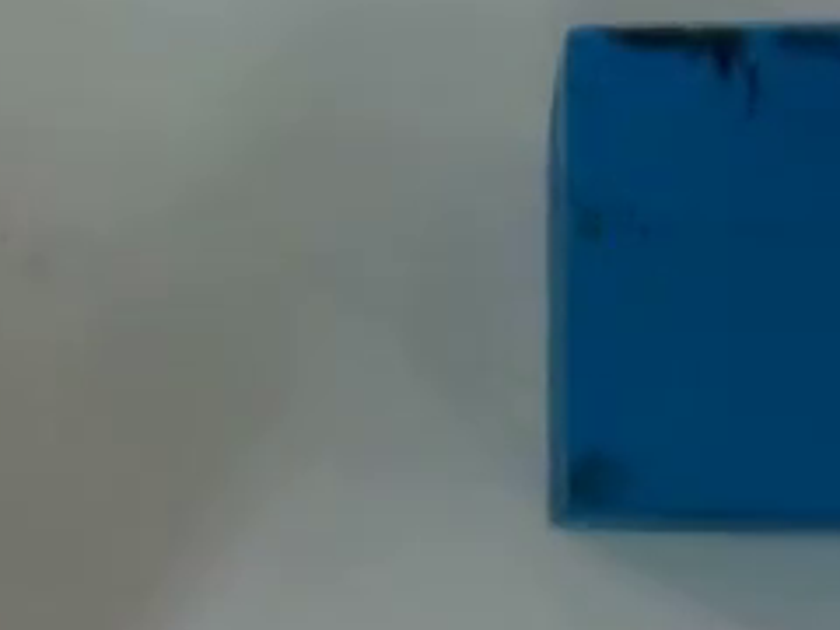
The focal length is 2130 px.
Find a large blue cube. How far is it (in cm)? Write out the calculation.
Position in the image: (820, 274)
Opposite edges: (822, 26), (822, 530)
Apparent size = 530 - 26 = 504 px
Physical size ≈ 5.0 cm
Depth = focal length · physical size / apparent size = 2130 · 5.0 / 504 = 21.1 cm
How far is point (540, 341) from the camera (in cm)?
25.9
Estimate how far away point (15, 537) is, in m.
0.26
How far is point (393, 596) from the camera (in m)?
0.26
